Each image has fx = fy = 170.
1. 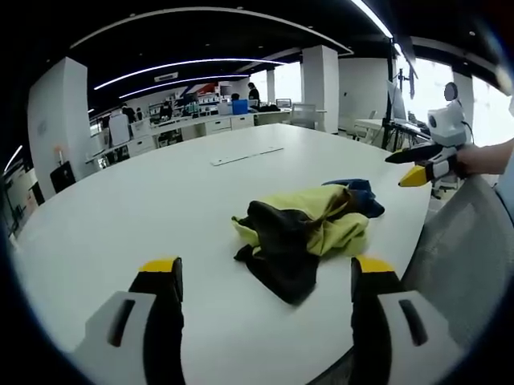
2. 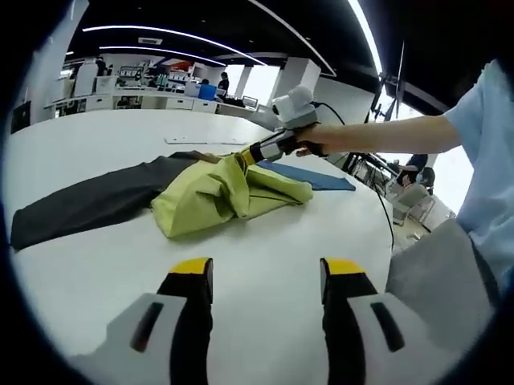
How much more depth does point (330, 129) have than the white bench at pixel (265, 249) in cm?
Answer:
7.5
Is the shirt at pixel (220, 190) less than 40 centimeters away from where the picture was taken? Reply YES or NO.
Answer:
YES
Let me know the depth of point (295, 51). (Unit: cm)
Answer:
339.4
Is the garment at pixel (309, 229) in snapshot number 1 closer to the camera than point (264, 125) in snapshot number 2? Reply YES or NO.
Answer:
YES
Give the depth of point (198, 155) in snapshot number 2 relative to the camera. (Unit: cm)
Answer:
36.2
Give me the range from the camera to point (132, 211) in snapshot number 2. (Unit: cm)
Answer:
17.1
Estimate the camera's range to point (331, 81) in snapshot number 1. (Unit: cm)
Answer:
360.7
